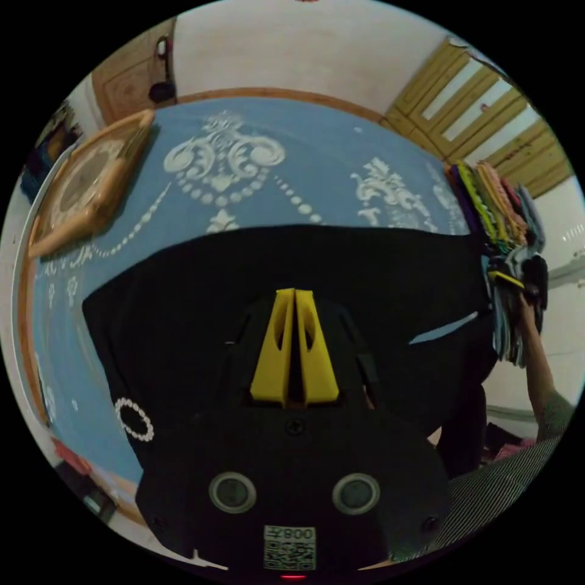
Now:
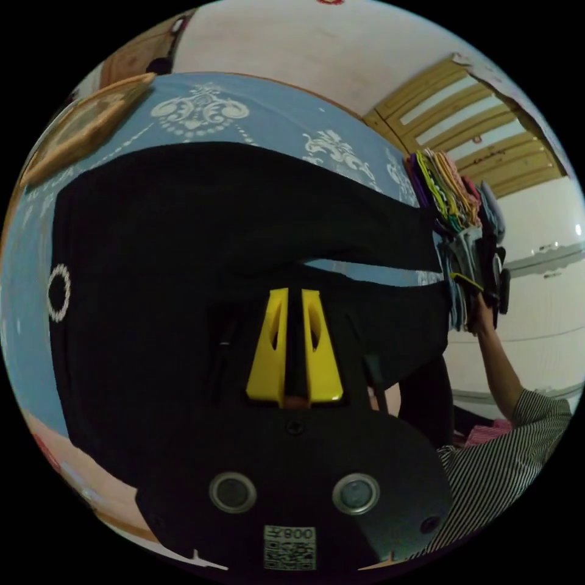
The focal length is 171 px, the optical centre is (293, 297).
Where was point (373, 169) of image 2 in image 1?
[424, 200]
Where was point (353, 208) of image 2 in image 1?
[415, 271]
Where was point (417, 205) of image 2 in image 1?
[467, 230]
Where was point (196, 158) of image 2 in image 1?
[244, 254]
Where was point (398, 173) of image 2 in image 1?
[445, 194]
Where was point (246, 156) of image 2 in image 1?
[303, 239]
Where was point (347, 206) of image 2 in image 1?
[409, 272]
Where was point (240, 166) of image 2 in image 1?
[299, 255]
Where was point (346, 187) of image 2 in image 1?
[407, 244]
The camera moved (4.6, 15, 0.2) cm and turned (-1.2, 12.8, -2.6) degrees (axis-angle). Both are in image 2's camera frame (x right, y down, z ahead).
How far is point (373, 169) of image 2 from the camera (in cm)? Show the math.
In image 1: (424, 200)
Lens distortion: too large to triangulate
Depth by eye: about 44.6 cm
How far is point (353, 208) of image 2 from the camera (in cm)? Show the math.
In image 1: (415, 271)
Lens distortion: too large to triangulate
Depth by eye: about 34.3 cm
